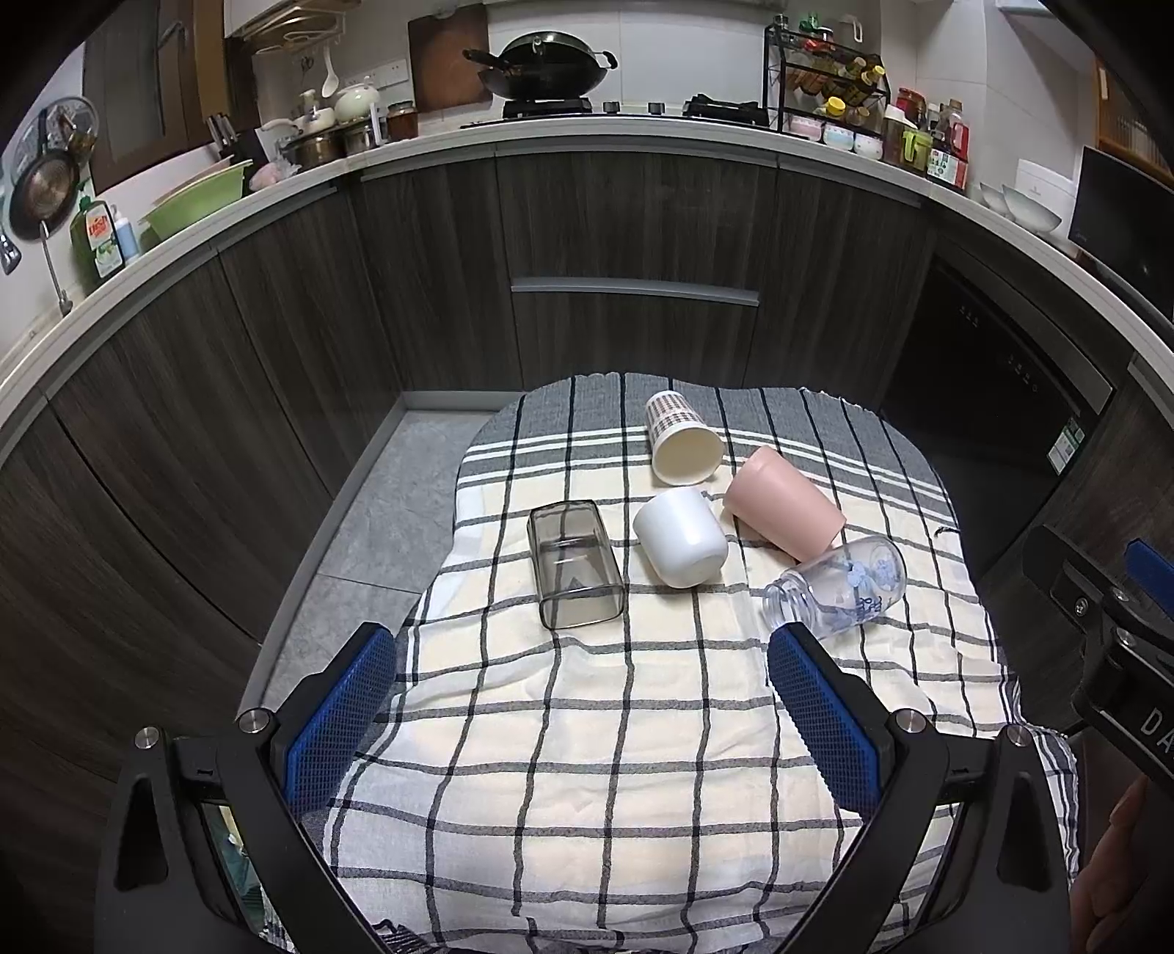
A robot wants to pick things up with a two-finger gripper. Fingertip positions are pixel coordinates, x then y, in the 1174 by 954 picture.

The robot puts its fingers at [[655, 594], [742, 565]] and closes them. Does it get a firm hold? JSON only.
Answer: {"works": false, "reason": "slips"}

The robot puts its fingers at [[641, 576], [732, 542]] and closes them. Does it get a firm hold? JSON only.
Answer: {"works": true}

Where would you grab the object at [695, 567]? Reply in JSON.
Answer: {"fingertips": [[634, 561], [732, 539]]}

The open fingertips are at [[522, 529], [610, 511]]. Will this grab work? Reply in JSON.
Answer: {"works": true}

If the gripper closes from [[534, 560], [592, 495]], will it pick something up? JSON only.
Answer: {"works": false, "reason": "slips"}

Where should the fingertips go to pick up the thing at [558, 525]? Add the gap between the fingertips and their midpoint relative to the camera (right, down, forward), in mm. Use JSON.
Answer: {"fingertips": [[518, 534], [616, 523]], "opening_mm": 88, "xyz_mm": [-14, 28, 405]}

